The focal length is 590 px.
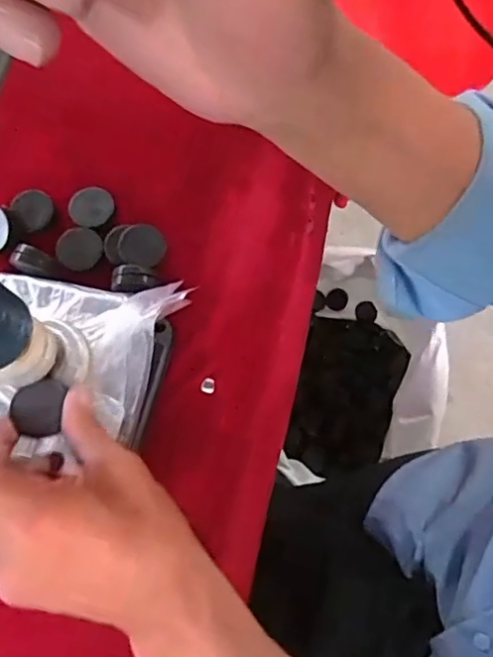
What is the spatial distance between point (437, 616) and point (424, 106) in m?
0.404

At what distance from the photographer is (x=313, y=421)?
0.861 m

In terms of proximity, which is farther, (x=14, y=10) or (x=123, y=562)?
(x=123, y=562)

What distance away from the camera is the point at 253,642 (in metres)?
0.297

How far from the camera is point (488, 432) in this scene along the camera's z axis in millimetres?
1067

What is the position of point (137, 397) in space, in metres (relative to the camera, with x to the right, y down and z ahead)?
(-0.067, 0.042, 0.372)

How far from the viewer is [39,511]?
27.4cm

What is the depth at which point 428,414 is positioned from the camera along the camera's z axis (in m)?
0.717

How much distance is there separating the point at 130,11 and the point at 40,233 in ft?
0.943

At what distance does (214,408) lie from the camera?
1.363 ft

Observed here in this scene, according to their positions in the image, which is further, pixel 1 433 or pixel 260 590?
pixel 260 590

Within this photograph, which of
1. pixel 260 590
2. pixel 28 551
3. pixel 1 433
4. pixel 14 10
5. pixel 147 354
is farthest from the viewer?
pixel 260 590

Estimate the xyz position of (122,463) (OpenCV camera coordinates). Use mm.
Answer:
(-65, 70, 321)

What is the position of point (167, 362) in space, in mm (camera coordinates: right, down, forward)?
(-54, 23, 414)

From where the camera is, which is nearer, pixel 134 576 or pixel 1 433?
pixel 134 576

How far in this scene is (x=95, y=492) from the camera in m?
0.295

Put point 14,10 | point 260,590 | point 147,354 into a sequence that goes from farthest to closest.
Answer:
point 260,590, point 147,354, point 14,10

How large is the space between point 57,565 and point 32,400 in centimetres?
10.4

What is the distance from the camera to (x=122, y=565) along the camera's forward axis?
11.11 inches

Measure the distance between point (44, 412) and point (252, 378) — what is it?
0.143 m

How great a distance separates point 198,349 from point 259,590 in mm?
199

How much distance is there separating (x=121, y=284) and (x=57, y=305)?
43mm

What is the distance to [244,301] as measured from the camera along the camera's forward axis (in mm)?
432
